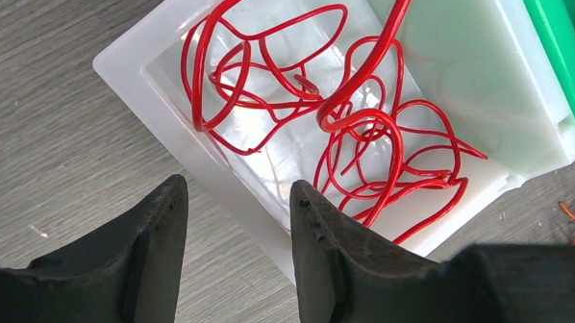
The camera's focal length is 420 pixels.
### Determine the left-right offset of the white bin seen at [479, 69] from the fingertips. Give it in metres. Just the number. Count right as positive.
0.096

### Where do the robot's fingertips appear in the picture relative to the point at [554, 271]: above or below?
above

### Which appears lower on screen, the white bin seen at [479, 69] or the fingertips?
the fingertips

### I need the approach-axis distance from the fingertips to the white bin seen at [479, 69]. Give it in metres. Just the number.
0.042

